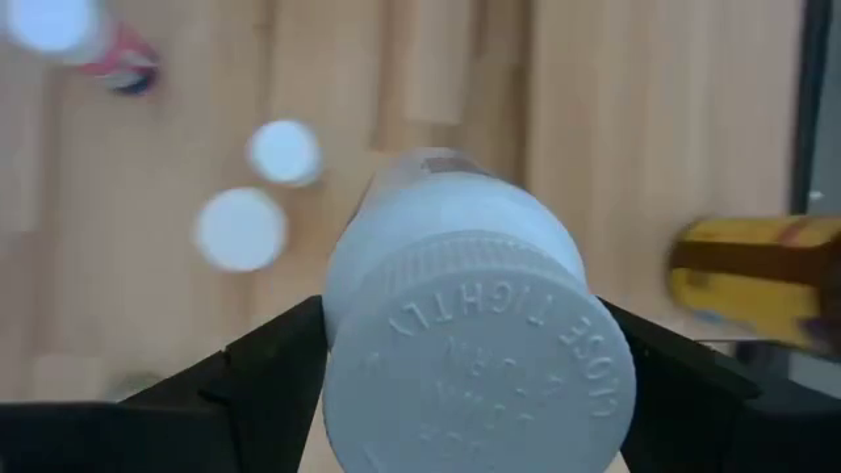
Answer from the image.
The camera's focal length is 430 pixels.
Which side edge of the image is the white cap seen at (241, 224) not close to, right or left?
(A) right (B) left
A
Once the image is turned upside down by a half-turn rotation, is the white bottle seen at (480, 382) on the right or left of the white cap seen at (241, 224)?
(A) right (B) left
B
